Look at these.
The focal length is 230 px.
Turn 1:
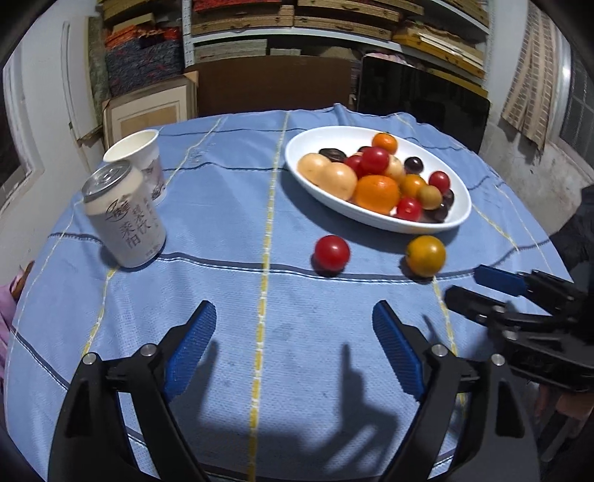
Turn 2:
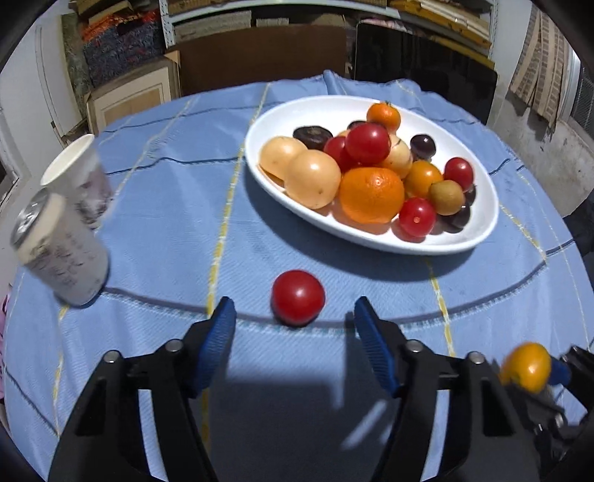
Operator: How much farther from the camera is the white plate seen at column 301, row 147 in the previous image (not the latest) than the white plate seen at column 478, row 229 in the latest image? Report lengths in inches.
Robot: 6.2 inches
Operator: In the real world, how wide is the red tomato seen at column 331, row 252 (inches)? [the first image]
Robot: about 1.1 inches
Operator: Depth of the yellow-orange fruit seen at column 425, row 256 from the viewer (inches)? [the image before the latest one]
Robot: about 6.7 inches
